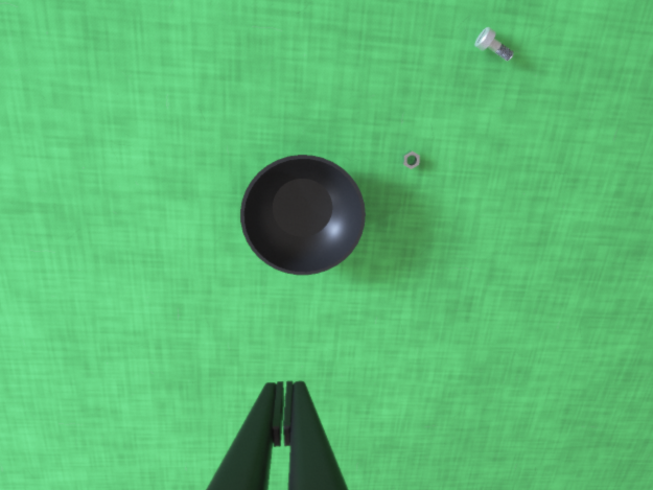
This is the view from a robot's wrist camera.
(1) Would you say the bowl at [302, 214] sits under 20 centimetres away from the camera?
Solution: No
(2) Please determine whether the nut at [414, 163] is closer to the camera than point [635, 327].
Solution: Yes
(3) Would you say the bolt at [493, 44] lies more than 18 centimetres from where the camera is?
Solution: Yes
(4) In terms of depth, which comes first from the camera: point [263, 278] or point [238, 69]?
Solution: Point [238, 69] is closest.
(5) Checking: how far is point [175, 56] from my camera right now? In cm, please. No need to be exact.
Solution: Estimated at 31 centimetres.
(6) If you stretched a string from the bowl at [302, 214] straight to the bolt at [493, 44], how long would it be? In cm, please. No need to be exact.
Solution: Close to 20 centimetres.
(7) Check whether the distance from the camera to point [119, 129] exceeds 20 centimetres.
Solution: Yes
(8) Estimate how far from the lens point [587, 150] is. In cm, please. No need to be exact.
Solution: Its depth is about 36 centimetres.
